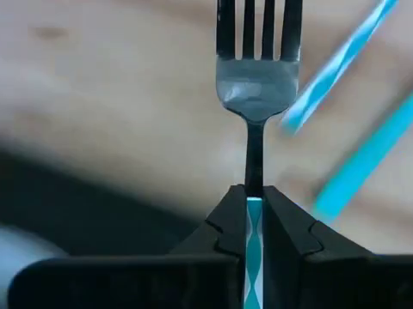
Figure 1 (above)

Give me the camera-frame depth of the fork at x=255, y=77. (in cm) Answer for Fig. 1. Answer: 10.2 cm
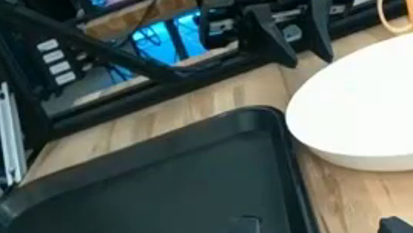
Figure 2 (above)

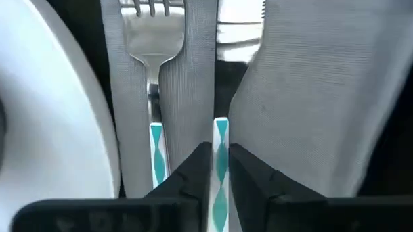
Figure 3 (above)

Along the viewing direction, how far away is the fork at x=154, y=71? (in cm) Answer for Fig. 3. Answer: 10.7 cm
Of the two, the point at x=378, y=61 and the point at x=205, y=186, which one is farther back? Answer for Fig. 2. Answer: The point at x=378, y=61
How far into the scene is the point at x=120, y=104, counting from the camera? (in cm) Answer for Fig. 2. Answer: 78.4 cm
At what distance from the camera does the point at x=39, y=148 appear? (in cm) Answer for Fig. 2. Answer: 78.9 cm
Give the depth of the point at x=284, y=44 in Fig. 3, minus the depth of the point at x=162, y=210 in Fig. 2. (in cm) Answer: -38.8 cm
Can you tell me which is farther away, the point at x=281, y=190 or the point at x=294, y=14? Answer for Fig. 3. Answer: The point at x=294, y=14
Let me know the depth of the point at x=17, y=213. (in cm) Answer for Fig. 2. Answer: 60.0 cm
